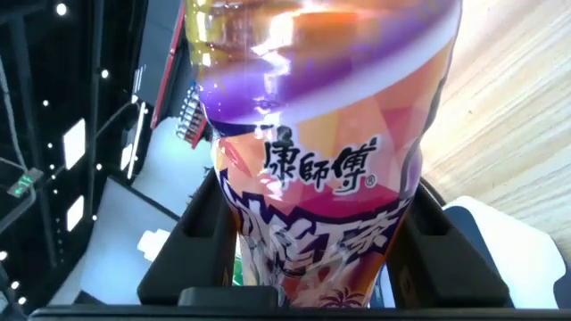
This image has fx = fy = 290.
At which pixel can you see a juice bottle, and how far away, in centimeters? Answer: (322, 160), 6.3 centimetres
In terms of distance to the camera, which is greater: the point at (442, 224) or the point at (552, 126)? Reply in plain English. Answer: Looks like the point at (552, 126).
